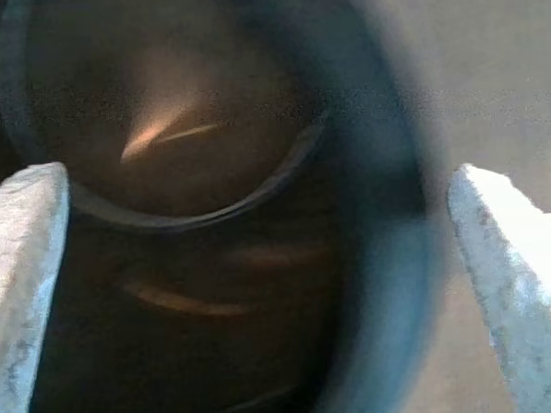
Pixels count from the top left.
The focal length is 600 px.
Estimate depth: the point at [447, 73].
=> 17.2 in
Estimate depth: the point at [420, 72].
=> 17.0 in
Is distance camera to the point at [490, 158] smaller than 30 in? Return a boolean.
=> true
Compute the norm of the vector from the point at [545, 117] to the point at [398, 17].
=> 5.2 in
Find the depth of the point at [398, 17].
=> 16.5 in
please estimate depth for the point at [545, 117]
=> 17.7 in
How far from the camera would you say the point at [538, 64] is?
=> 17.2 in
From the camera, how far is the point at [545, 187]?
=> 18.4 in
